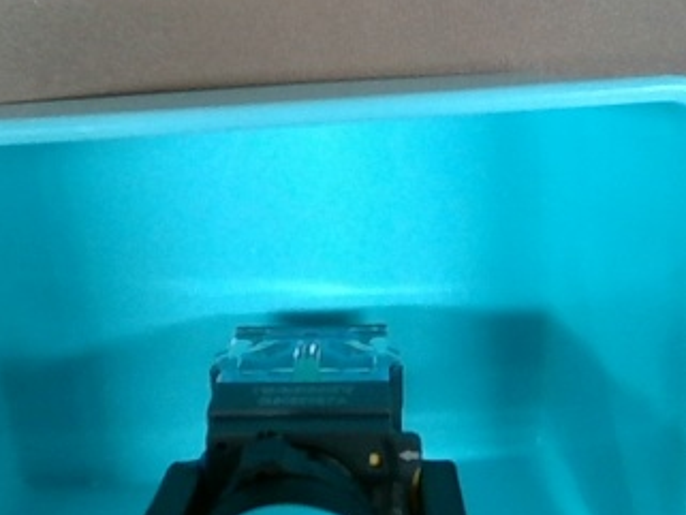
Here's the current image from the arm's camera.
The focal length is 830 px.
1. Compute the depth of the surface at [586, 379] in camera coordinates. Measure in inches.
6.6 inches.
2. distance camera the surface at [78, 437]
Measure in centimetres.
20.0 centimetres.
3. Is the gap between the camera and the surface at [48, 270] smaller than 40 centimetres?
Yes.
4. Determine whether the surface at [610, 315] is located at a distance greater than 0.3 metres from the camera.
No.
